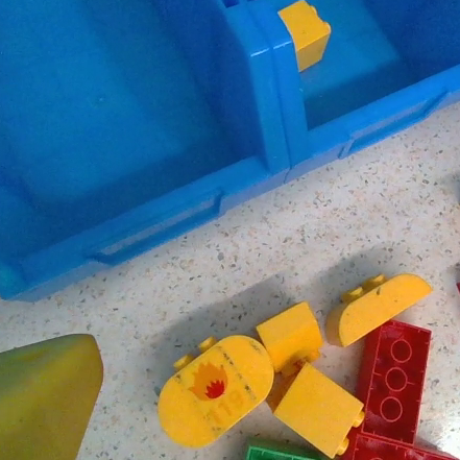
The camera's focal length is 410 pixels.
How far is the round yellow brick located at (215, 389) from where the picture was taken, in centimeters? Just the number.
Answer:
20.8
which direction should the robot hand go, and how much, to face the round yellow brick located at (215, 389) straight on
In centimeters, please.
Answer:
left 3.8; down 10.4
To point the jaws dead-on at the long red brick located at (394, 367), how much should they move horizontally and vertically in the gripper's own frame, in centimeters?
Answer:
right 6.0; down 11.4
